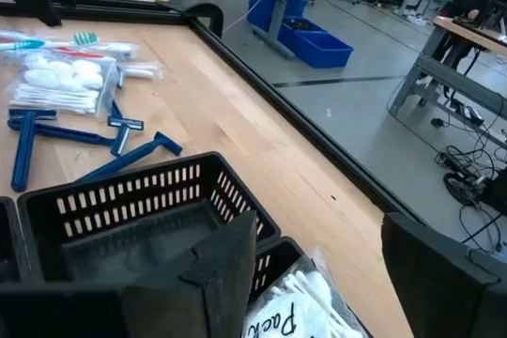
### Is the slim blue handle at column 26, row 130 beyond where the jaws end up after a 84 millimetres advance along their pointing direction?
Yes.

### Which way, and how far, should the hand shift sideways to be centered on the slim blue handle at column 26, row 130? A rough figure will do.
Left: 272 millimetres.

